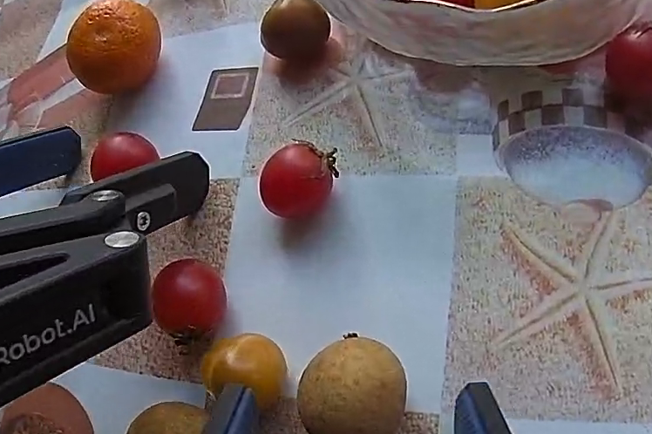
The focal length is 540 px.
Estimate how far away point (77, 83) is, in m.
0.199
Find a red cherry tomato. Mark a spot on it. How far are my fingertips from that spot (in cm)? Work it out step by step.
Where the fingertips would meet: pixel (358, 411), depth ~ 12.9 cm
Red cherry tomato: pixel (296, 178), depth ~ 13.8 cm
Ahead = object depth - fingertip depth = 13.8 - 12.9 = 0.9 cm
Right of the fingertips ~ -1.6 cm
Down from the fingertips ~ -5.9 cm
Straight-line distance = sqrt(ahead**2 + right**2 + down**2) = sqrt(0.9**2 + (-1.6)**2 + (-5.9)**2) = 6.2 cm
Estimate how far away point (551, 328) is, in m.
0.126
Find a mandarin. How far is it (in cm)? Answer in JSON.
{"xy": [112, 40], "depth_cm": 16.2}
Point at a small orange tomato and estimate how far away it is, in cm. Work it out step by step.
Position in the image: (247, 359)
Edges: (204, 355), (284, 379)
Apparent span = sqrt((284 - 204)**2 + (379 - 355)**2) = 84 px
True span ~ 2.1 cm
Depth = focal length * true span / apparent span = 540 * 2.1 / 84 = 13.5 cm
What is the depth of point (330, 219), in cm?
15.0
